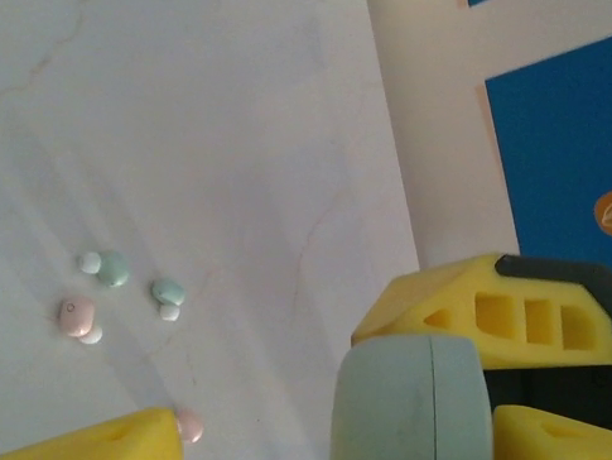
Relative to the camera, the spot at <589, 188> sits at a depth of 651 mm.
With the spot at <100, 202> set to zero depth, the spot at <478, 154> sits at 428 mm.
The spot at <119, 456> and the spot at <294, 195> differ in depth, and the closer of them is the spot at <119, 456>.
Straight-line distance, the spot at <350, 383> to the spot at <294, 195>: 387 mm.
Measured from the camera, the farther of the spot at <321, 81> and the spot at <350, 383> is the spot at <321, 81>.
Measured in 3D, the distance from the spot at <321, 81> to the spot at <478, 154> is 293 mm.
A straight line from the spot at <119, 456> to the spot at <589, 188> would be 713 mm long.
